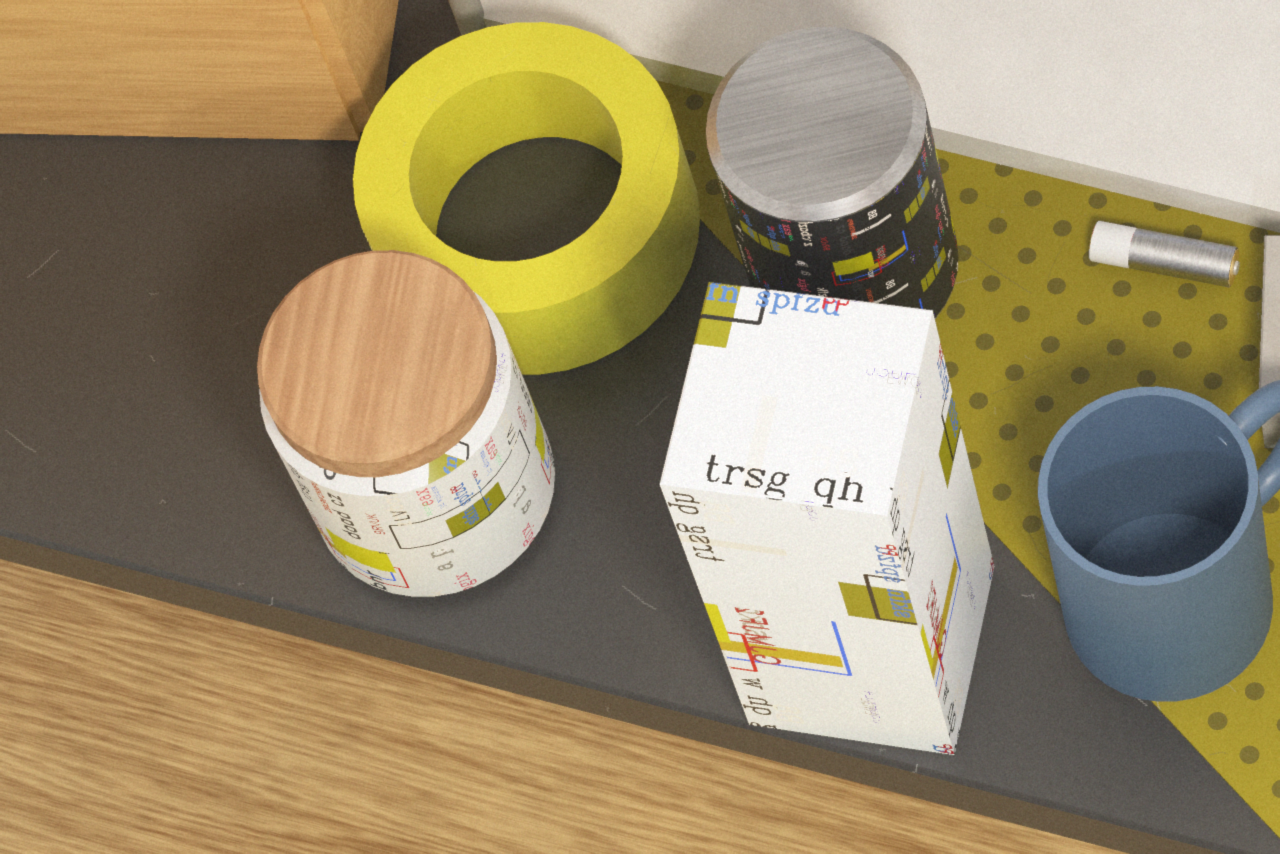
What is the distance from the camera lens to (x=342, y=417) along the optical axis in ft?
5.420

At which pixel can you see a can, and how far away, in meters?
[833, 171], 1.659 meters

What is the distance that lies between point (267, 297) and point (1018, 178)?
10.71 inches

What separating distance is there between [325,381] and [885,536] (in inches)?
8.97

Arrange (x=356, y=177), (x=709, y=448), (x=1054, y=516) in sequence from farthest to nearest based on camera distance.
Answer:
(x=356, y=177)
(x=1054, y=516)
(x=709, y=448)

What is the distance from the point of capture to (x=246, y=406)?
1.784 m

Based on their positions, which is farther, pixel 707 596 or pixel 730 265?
pixel 730 265

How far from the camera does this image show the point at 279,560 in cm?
175.5

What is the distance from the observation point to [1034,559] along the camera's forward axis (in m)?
1.707

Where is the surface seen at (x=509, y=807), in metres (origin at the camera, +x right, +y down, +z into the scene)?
(-0.067, 0.195, 2.573)

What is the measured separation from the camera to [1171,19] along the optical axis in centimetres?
177.2

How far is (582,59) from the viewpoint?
1766 millimetres

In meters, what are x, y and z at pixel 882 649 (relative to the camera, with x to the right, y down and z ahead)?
(0.078, 0.071, 1.610)

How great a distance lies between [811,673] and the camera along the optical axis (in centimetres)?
164.2

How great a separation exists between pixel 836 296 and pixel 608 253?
8.3cm

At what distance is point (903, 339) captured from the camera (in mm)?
1535

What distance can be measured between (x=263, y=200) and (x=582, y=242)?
0.146 meters

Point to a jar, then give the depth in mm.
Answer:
(405, 423), 1647 mm

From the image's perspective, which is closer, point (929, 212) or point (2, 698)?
point (929, 212)
